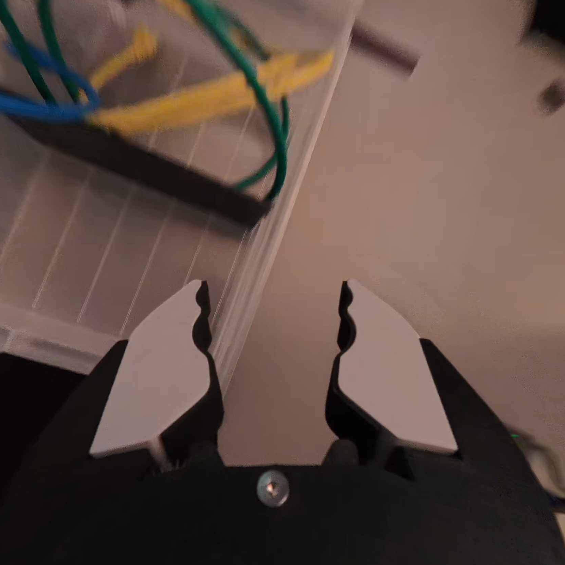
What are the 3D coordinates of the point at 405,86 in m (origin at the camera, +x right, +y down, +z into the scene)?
(0.132, -0.209, 0.308)

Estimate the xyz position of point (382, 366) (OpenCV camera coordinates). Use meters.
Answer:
(0.030, 0.025, 0.080)

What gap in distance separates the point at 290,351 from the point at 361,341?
177mm

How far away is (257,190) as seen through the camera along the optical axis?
10.40 inches

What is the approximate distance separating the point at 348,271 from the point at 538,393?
0.31m

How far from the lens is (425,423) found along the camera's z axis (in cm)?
6.4

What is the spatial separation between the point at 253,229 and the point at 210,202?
50 millimetres

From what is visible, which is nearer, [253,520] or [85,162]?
[253,520]

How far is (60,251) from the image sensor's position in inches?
8.84

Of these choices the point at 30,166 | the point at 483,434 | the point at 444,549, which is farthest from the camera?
the point at 30,166

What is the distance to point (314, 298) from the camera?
0.27m

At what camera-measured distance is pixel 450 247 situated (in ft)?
1.00

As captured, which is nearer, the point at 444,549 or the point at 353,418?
the point at 444,549

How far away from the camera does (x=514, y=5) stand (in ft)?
1.14

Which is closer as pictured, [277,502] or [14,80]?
[277,502]

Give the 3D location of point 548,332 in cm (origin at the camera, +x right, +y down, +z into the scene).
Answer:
(34.3, 6.5, 35.8)

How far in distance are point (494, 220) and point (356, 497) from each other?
38.6 centimetres

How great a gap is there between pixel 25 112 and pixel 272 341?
0.699 feet

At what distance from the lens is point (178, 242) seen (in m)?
0.24

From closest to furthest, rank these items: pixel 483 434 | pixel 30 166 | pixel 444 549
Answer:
pixel 444 549 → pixel 483 434 → pixel 30 166

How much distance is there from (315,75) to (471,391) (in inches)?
7.14

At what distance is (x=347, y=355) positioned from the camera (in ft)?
0.27

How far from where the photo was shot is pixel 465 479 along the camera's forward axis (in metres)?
0.05
